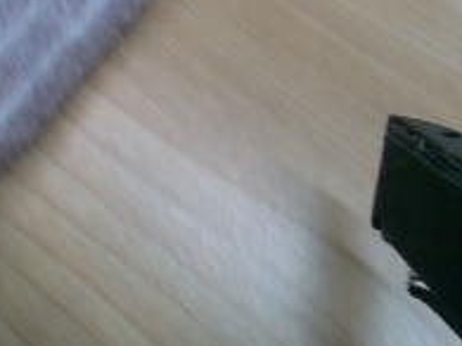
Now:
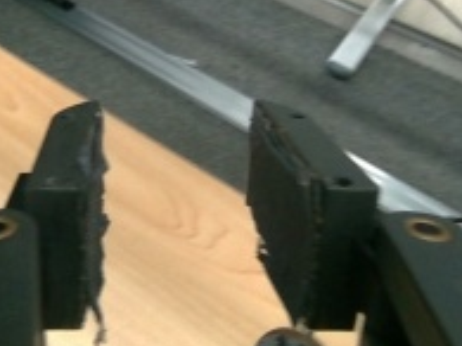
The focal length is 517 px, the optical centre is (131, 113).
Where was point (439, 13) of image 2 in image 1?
out of view
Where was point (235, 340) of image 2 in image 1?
out of view
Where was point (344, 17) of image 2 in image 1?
out of view
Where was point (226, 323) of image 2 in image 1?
out of view
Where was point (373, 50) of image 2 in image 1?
out of view
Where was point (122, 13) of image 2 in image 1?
out of view
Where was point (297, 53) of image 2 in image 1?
out of view
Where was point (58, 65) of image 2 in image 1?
out of view
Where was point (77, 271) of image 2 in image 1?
on the gripper
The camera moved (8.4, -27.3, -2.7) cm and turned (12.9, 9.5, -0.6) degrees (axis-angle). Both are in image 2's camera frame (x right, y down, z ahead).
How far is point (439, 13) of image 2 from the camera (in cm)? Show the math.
In image 1: out of view, so can't triangulate
Depth ~ 150.5 cm
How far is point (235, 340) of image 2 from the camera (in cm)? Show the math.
In image 1: out of view, so can't triangulate
Depth ~ 30.5 cm
